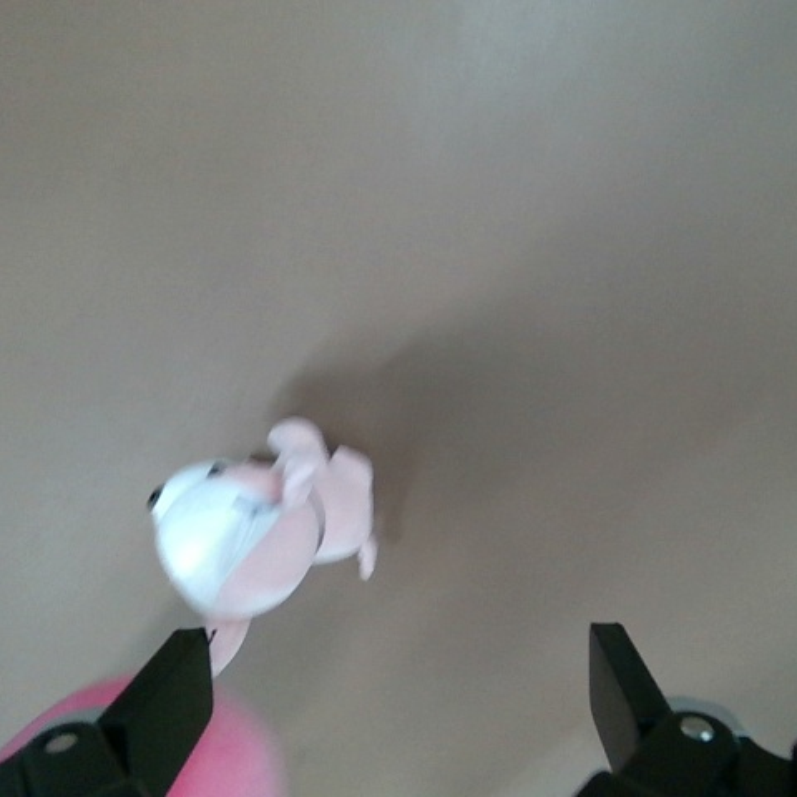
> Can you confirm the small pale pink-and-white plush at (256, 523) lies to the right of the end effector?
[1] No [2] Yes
1
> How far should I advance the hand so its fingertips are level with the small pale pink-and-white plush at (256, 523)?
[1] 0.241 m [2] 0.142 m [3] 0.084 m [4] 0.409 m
1
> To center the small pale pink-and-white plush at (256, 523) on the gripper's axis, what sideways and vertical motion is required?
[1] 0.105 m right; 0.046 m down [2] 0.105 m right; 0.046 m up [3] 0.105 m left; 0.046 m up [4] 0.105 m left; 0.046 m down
4
